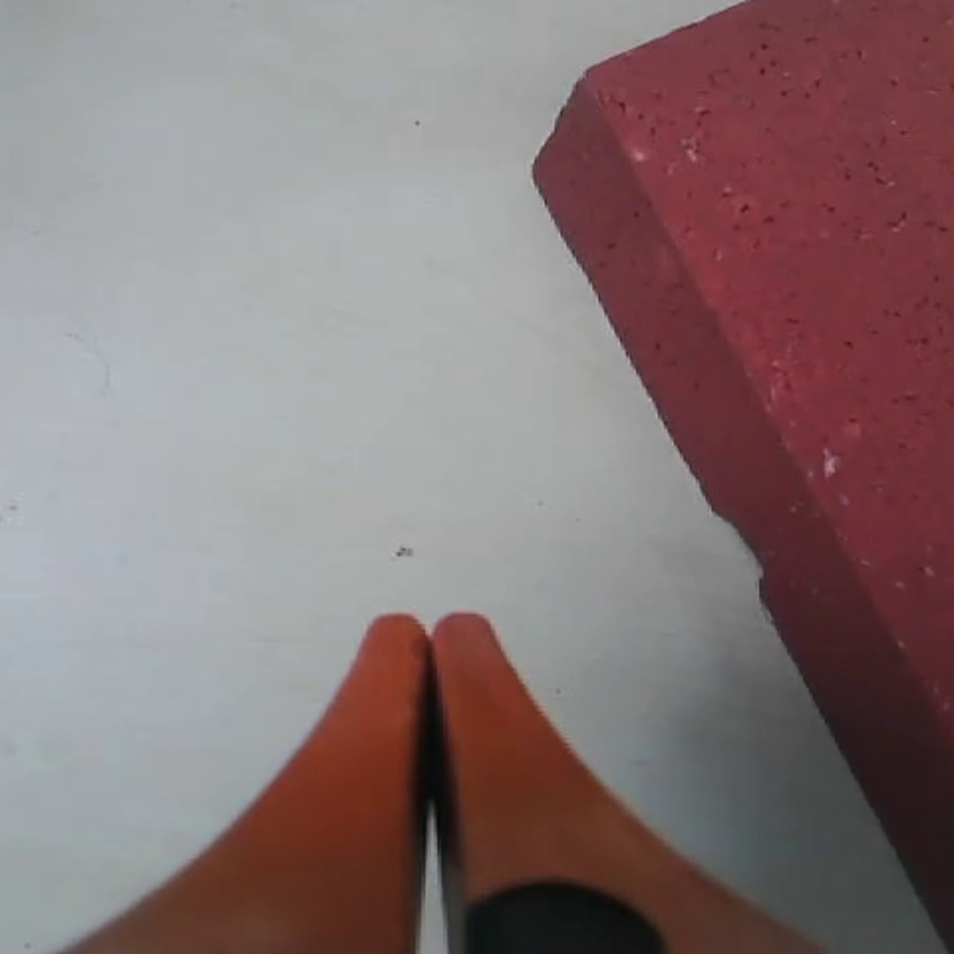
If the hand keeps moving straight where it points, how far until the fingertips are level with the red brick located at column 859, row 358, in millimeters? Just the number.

97

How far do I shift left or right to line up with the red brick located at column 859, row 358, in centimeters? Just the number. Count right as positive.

+9.0

